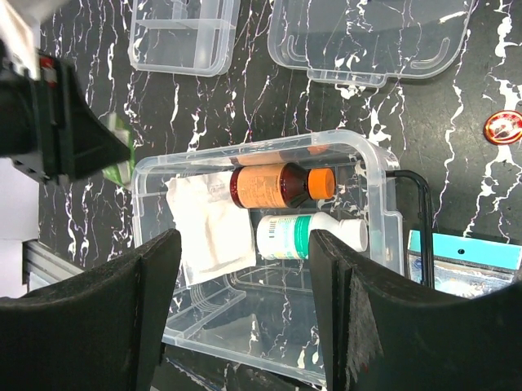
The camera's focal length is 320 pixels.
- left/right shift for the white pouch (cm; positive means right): -3.5
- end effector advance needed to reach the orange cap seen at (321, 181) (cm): 11.3
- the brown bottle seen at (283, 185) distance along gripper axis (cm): 11.8
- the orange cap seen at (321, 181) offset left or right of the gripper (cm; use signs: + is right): 6.4
